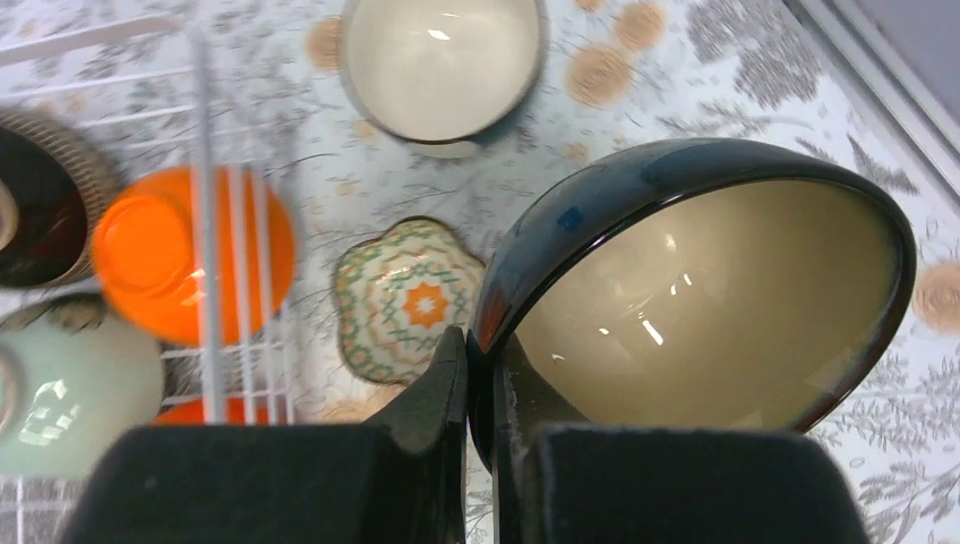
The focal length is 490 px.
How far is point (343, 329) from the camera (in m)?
0.29
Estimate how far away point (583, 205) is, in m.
0.11
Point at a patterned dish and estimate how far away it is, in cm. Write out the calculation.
Location: (408, 277)
Edges: (342, 355), (457, 239)
Size in the image = √((457 − 342)² + (355 − 239)²) = 163 px
Physical size ≈ 9.4 cm
Distance = focal length × physical size ÷ size in the image = 490 × 9.4 ÷ 163 = 28.3 cm
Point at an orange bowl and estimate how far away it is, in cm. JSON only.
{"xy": [148, 266], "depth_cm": 25.7}
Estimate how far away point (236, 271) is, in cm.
27.3
